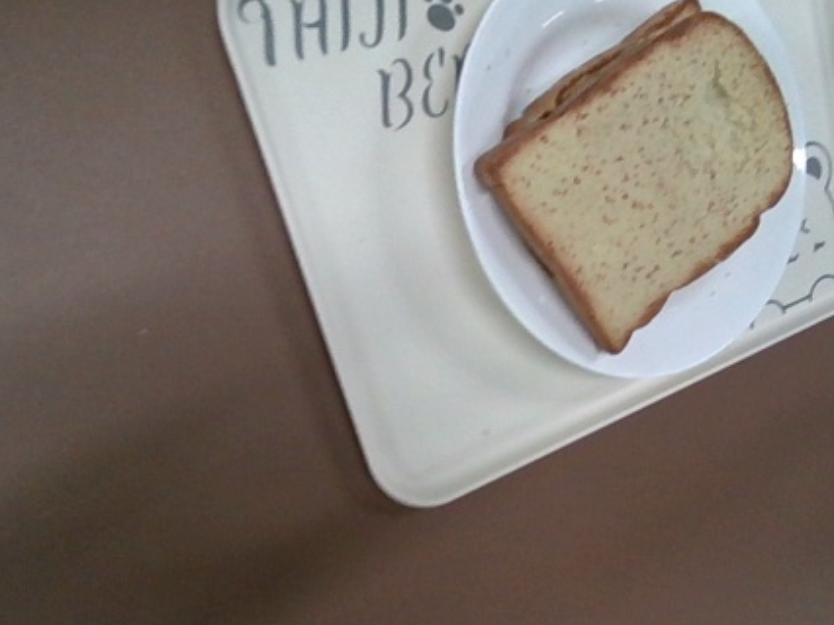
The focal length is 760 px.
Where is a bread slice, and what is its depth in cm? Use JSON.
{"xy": [648, 171], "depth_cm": 35.3}
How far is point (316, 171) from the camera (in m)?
0.346
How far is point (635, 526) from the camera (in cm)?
45.4
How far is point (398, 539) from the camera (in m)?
0.385
